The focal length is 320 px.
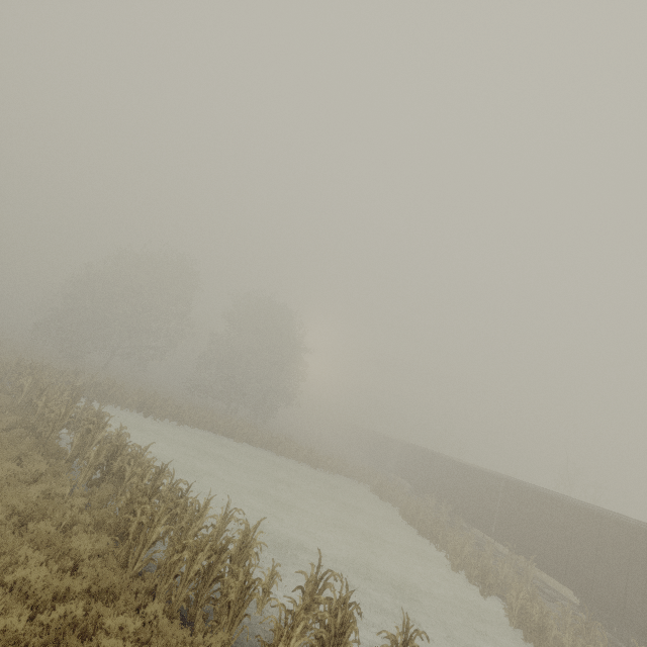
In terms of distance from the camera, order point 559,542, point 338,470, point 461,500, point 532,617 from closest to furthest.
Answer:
1. point 532,617
2. point 559,542
3. point 461,500
4. point 338,470

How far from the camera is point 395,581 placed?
1392 centimetres

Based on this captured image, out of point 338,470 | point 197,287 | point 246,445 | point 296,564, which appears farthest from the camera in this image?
point 197,287

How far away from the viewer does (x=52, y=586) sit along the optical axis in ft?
19.0

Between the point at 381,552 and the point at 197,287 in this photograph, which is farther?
the point at 197,287

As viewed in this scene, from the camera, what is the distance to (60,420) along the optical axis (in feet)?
42.4

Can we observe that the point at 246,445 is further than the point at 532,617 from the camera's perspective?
Yes

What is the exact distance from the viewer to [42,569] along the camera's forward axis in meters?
6.32

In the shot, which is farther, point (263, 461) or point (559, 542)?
point (263, 461)

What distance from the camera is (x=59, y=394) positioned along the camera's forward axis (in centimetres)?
1597

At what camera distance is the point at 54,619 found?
5305mm

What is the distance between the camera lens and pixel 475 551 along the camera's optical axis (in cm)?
1831

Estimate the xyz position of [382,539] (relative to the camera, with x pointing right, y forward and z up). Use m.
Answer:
(3.56, 19.45, -12.98)

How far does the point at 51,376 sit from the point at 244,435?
1594cm

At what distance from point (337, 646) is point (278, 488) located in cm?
1700

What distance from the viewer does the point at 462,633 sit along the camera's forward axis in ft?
38.1

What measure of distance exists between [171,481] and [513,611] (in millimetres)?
14703

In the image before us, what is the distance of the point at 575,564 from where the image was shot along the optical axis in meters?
14.9
